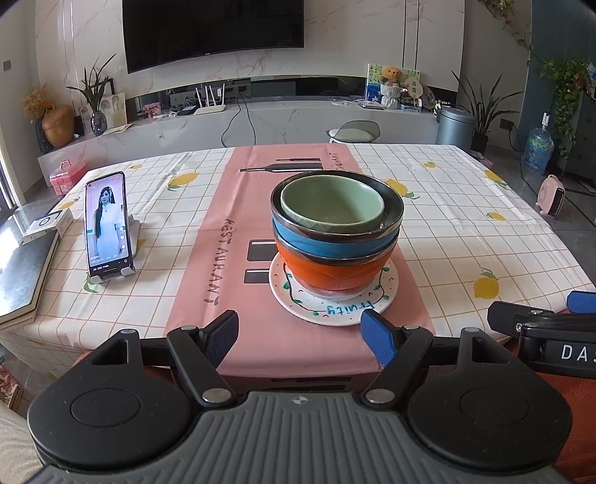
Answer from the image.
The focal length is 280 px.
- how far apart the blue bowl at <328, 244> and the phone at <106, 223>
In centimeters, please.
- about 30.8 cm
- How far is the blue bowl at <328, 244> from me, looking through this camera, in centimeters?
- about 21.7 cm
- Please tell me the depth of the green bowl at <331, 203> as seen from the camera. In centimeters, please.
- about 26.9 cm
- The white plate at <333, 303> farther than the orange bowl at <331, 269> by, in centimeters?
- about 4.7 cm
